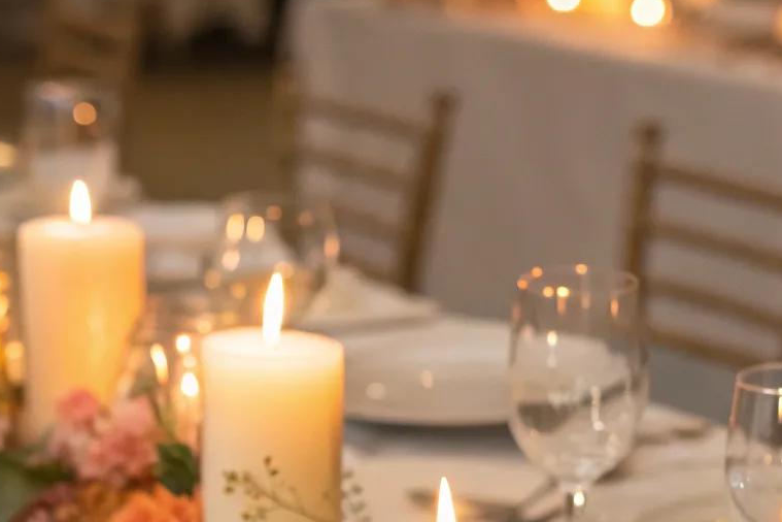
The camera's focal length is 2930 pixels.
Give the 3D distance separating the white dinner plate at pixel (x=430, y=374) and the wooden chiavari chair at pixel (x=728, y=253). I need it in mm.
780 mm
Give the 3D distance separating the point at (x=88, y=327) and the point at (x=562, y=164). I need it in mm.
2386 mm
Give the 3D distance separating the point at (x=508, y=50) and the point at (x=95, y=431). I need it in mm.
2646 mm
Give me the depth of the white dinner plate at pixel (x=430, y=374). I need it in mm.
2212 mm
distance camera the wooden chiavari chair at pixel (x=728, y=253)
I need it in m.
2.911 m
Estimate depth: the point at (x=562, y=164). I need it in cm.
412.5 cm
